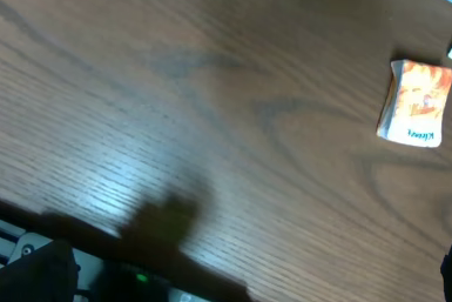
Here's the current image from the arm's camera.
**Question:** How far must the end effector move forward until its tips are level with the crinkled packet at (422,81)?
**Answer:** 24.7 centimetres.

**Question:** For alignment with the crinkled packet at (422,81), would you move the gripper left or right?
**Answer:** Right.

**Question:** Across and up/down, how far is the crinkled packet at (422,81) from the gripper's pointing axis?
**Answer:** Right: 14.5 centimetres, then down: 3.7 centimetres.

